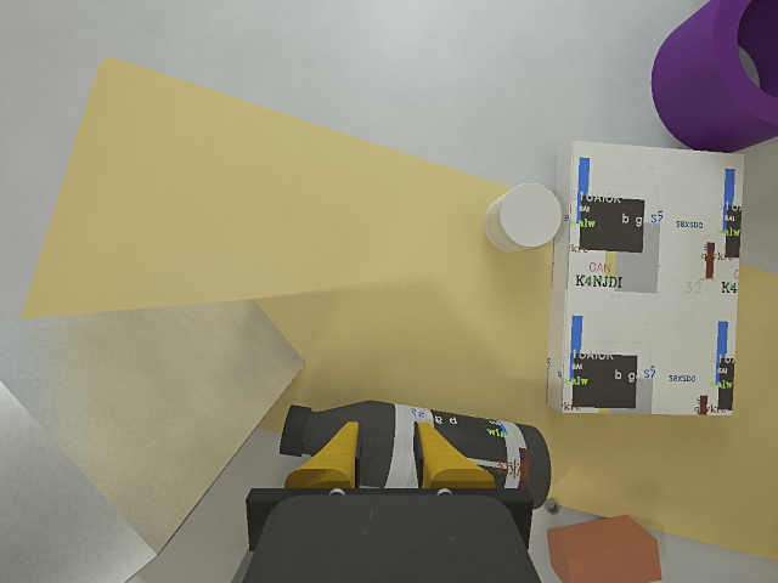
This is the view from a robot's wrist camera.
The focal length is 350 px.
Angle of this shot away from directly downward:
4 deg
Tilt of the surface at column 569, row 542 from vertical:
0 deg
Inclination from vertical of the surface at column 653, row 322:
90 deg
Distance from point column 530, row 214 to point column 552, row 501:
21.4 cm
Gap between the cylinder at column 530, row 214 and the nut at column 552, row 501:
19.0 cm
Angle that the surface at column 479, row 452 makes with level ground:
30 deg
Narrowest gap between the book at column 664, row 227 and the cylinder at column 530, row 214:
1.2 cm
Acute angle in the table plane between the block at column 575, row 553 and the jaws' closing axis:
8 deg
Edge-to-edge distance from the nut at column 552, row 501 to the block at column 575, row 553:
1.4 cm
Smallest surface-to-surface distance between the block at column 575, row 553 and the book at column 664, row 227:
8.5 cm
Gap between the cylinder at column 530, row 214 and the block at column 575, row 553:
21.4 cm
